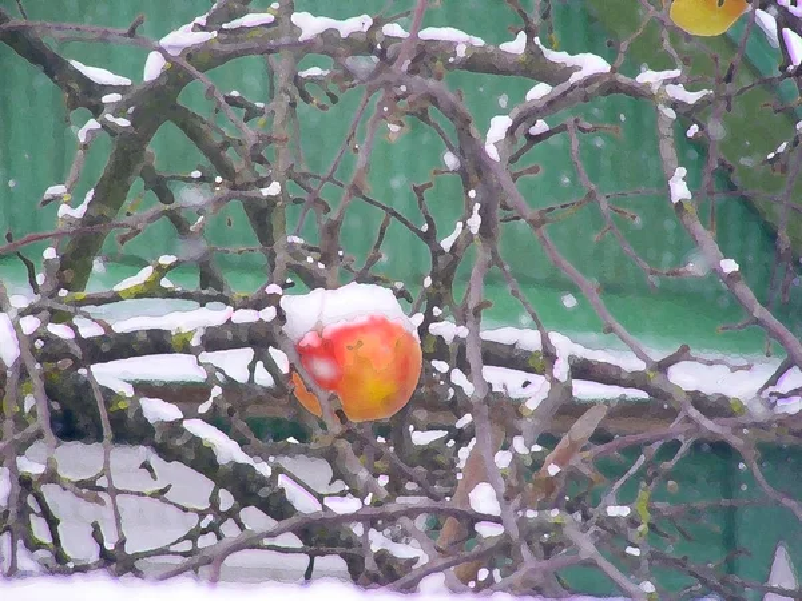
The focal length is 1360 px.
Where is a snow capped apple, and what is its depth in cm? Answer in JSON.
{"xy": [354, 349], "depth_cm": 77.4}
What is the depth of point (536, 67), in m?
0.920
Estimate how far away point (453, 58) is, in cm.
90.7
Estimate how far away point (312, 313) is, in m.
0.789
